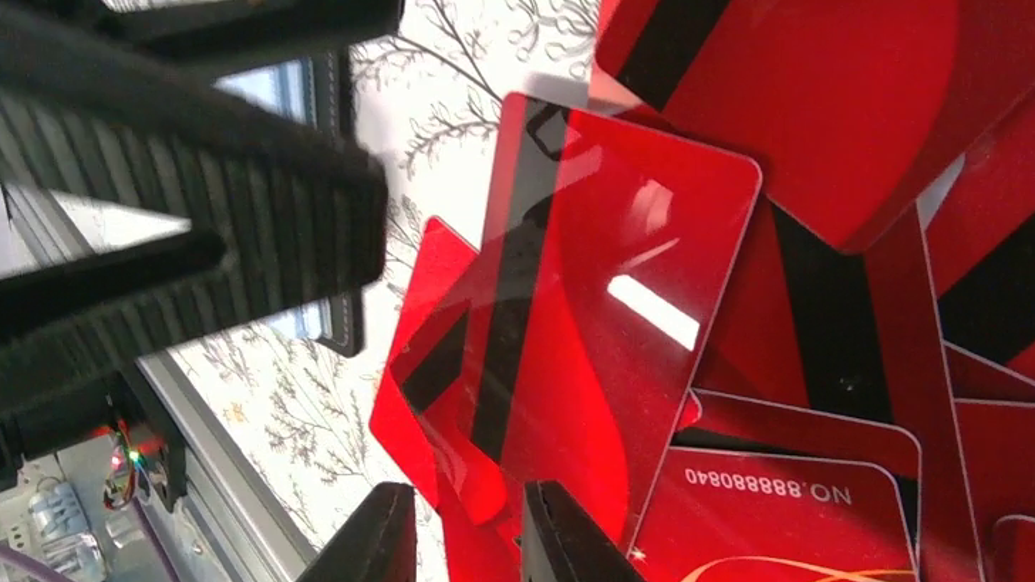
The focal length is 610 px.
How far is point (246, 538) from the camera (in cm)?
31.9
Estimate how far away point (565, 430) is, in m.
0.13
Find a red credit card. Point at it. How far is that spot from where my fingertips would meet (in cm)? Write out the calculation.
Where the fingertips would meet: at (477, 513), depth: about 9.5 cm
Red credit card: at (774, 540), depth: about 10.2 cm
Ahead = object depth - fingertip depth = 10.2 - 9.5 = 0.7 cm
Right of the fingertips: about 5.0 cm
Down from the fingertips: about 0.7 cm
Distance = sqrt(ahead^2 + right^2 + down^2) = sqrt(0.7^2 + 5.0^2 + 0.7^2) = 5.1 cm
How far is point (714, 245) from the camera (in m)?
0.10
